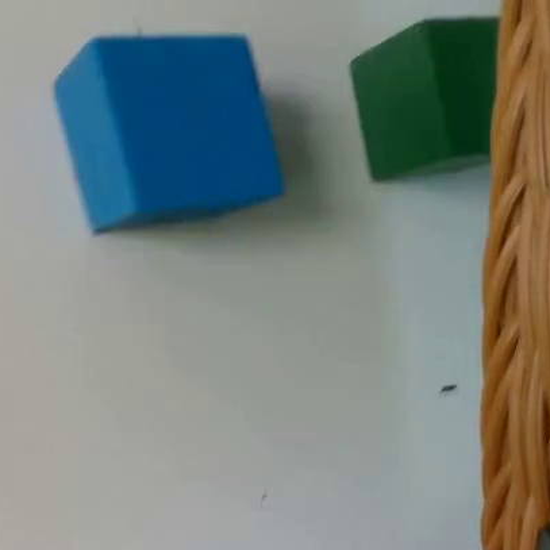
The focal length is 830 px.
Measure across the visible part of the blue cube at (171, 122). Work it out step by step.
Real size: about 6.7 cm
Endpoints: (70, 148), (262, 100)
Apparent size = sqrt((262 - 70)^2 + (148 - 100)^2) = 198 px
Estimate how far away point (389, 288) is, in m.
0.35
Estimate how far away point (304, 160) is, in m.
0.33
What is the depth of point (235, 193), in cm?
26.1
